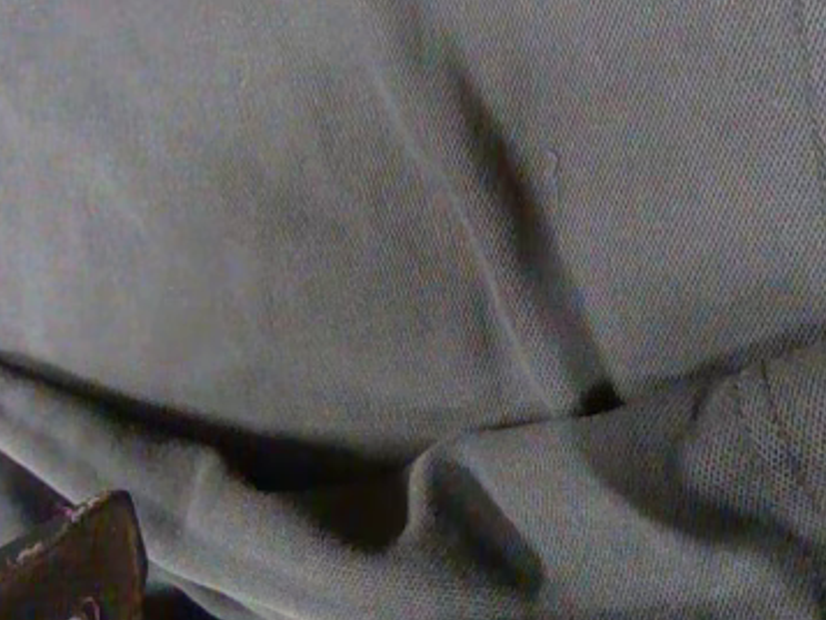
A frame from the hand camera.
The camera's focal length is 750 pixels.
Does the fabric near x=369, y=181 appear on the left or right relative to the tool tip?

left

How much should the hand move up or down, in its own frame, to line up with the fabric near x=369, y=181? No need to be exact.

0.02 m up

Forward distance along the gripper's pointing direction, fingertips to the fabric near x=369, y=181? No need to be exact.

approximately 0.08 m

